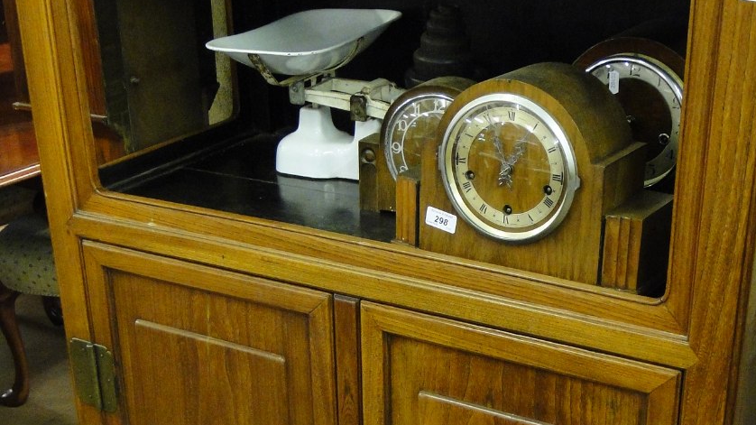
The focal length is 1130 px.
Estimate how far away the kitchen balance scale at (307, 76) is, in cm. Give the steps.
Endpoints: (207, 43), (373, 43)
Real span ≈ 25.0 cm
Span in pixels = 373 - 207 = 166 px
Distance = focal length * real span / span in pixels = 1130 * 25.0 / 166 = 170.2 cm
